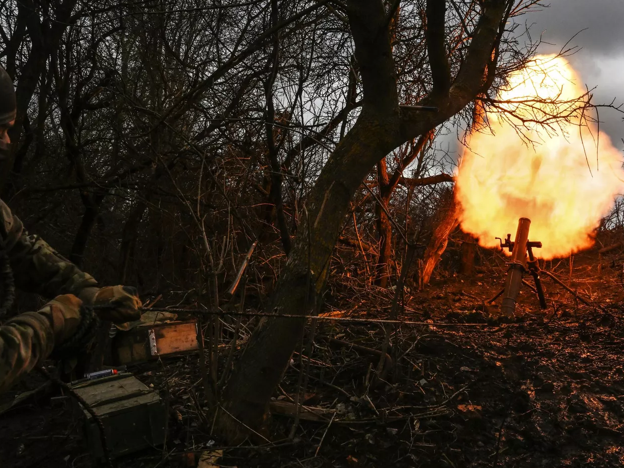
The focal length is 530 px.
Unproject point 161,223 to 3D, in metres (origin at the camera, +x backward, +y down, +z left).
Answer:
(-7.40, -0.15, 2.08)

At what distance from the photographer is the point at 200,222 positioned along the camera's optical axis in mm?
3948

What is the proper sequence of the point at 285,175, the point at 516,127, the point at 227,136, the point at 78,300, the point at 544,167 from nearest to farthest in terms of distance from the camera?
1. the point at 78,300
2. the point at 285,175
3. the point at 227,136
4. the point at 516,127
5. the point at 544,167

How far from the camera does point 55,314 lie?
2065mm

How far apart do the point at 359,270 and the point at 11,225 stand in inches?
204

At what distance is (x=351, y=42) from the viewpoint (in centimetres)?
669

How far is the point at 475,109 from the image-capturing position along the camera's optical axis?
24.6 feet

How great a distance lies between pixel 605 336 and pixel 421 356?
271cm

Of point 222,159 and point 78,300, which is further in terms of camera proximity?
point 222,159

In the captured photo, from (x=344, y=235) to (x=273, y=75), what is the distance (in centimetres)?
300

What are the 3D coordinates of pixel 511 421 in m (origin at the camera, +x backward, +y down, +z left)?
(-4.00, 1.44, -1.53)

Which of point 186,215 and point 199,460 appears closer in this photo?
point 199,460

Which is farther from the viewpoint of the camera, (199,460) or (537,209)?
(537,209)

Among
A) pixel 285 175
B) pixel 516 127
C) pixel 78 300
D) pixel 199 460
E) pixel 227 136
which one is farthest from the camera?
pixel 516 127

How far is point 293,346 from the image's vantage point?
3.63 m

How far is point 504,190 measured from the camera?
951 cm

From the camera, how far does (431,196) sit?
9281 millimetres

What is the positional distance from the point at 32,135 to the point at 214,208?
3.59 meters

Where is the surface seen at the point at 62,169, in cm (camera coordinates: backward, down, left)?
(-804, -96, 370)

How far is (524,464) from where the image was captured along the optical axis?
11.6 ft

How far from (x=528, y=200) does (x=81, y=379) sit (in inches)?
313

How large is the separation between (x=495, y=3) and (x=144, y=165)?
479 cm

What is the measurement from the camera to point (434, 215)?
31.1ft
